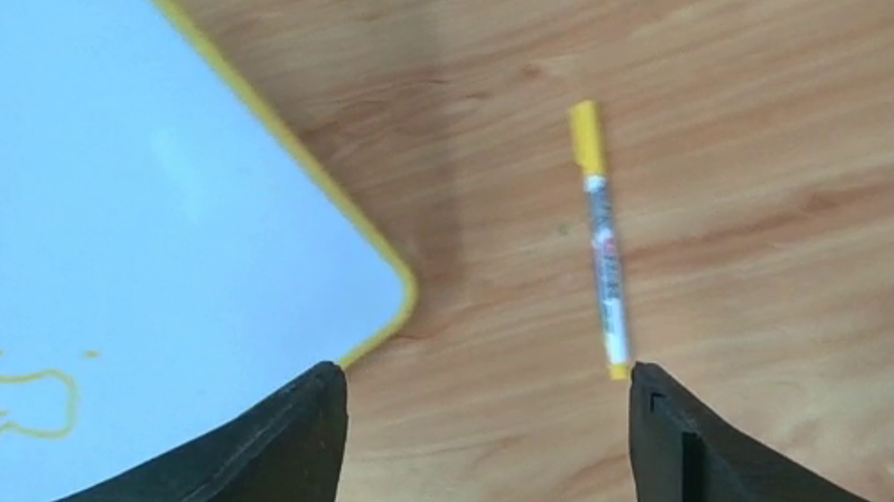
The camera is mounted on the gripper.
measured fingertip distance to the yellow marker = 24 centimetres
